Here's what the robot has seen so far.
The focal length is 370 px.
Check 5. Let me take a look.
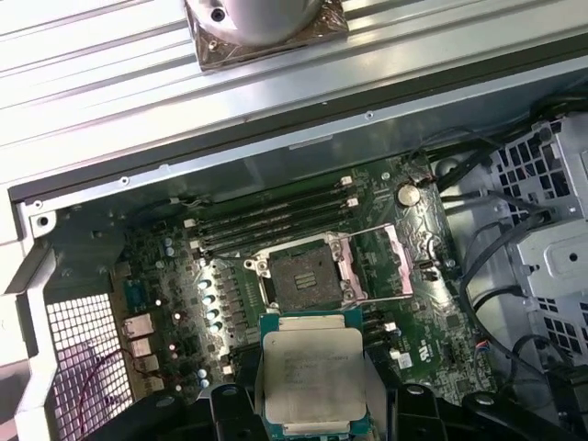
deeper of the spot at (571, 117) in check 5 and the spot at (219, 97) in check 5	the spot at (219, 97) in check 5
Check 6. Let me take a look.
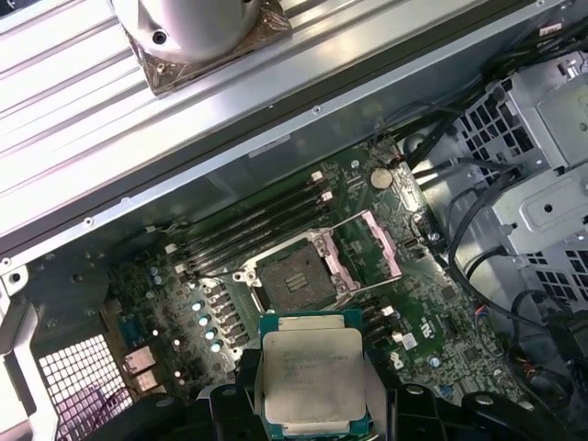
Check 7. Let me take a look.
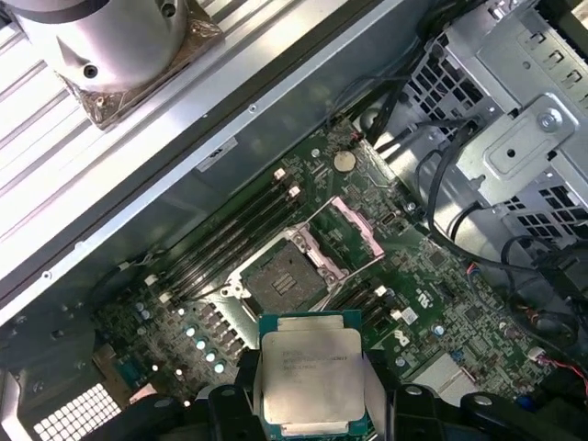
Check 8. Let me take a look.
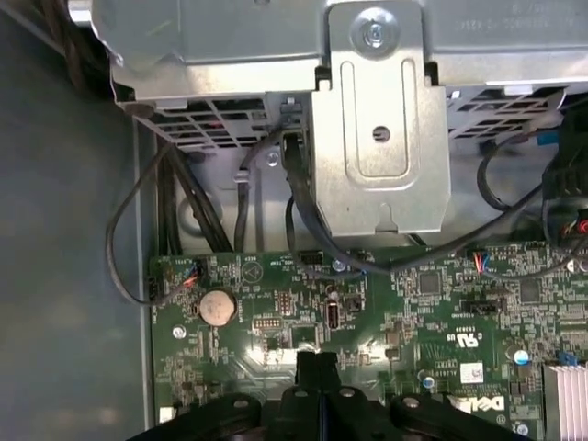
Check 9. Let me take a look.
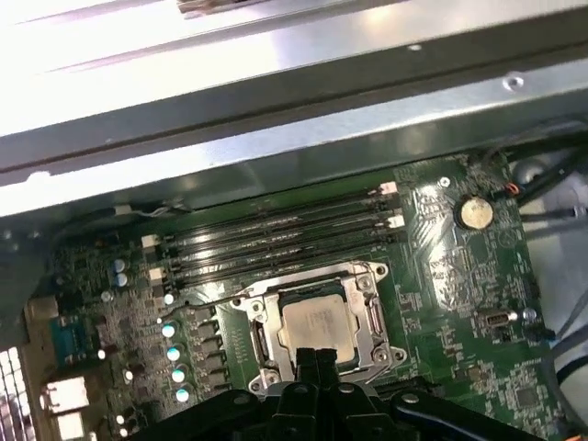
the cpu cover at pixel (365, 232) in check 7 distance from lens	28.4 cm
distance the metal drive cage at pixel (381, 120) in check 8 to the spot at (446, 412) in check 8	9.5 cm
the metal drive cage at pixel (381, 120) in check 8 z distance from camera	13.0 cm
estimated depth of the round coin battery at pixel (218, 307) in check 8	20.5 cm
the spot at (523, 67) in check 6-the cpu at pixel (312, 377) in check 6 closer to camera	the cpu at pixel (312, 377) in check 6
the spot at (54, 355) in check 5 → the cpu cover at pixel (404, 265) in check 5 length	27.6 cm
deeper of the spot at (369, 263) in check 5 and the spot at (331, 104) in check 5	the spot at (369, 263) in check 5
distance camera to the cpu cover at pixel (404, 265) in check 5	33.6 cm
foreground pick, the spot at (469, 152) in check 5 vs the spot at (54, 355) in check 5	the spot at (54, 355) in check 5
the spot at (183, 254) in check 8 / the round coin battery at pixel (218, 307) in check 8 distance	4.5 cm
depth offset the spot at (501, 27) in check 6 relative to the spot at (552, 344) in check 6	-13.5 cm
